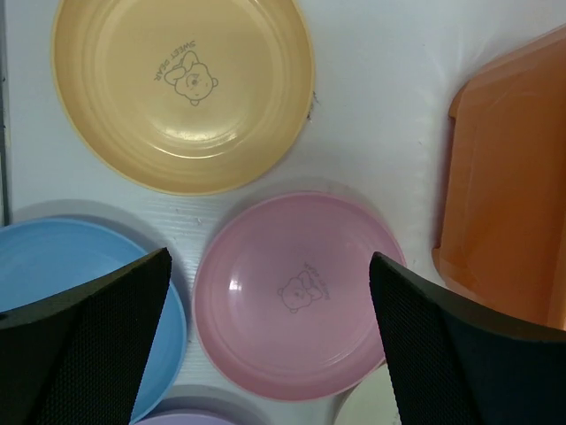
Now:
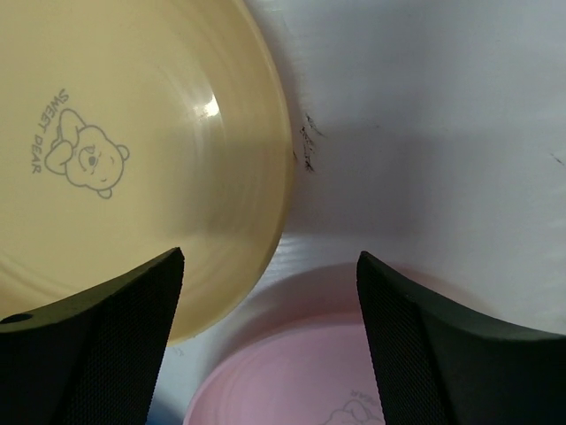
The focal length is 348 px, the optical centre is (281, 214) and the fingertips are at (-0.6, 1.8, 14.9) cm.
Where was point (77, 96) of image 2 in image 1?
[200, 46]
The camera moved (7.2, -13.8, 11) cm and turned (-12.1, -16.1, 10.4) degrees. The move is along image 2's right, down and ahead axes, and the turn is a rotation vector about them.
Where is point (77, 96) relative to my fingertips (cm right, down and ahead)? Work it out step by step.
Match in image 1: (200, 46)
Lens distortion: small
Corrected for the turn = (200, 46) rotated by (12.1, 16.1, -10.4) degrees = (257, -36)
Shift in x = 257 - 77 = 180 px
Pixels from centre = 257 - 281 = -24 px
Depth = (focal length × move right - pixels from centre × move ahead) / shift = (348 × 7.2 - (-24) × 11) / 180 = (2505.6 - (-264)) / 180 = 2769.6 / 180 = 15.4 cm
Right of the camera ≈ -9.2 cm
Down from the camera ≈ -5.3 cm
From the fingertips = (right, down, depth) - fingertips = (-9.2, -5.3, 15.4) - (-0.6, 1.8, 14.9) = (-8.6, -7.1, 0.5) cm
Would closing now pinch that exact spot? no
